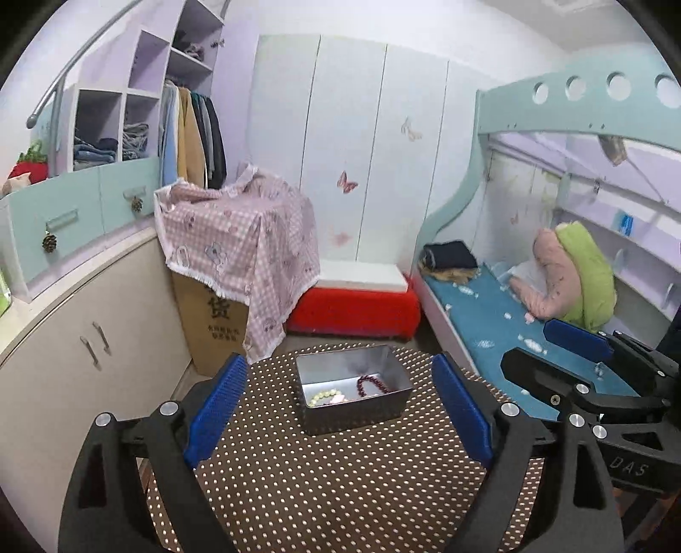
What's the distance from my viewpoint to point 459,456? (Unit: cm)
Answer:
around 28.1 cm
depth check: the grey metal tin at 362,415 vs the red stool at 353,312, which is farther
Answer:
the red stool
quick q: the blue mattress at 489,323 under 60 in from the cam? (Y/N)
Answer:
Y
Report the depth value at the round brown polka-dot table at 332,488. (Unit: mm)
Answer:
around 242 mm
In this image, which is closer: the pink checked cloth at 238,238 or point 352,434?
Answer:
point 352,434
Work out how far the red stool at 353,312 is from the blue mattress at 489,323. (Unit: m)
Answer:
around 0.740 m
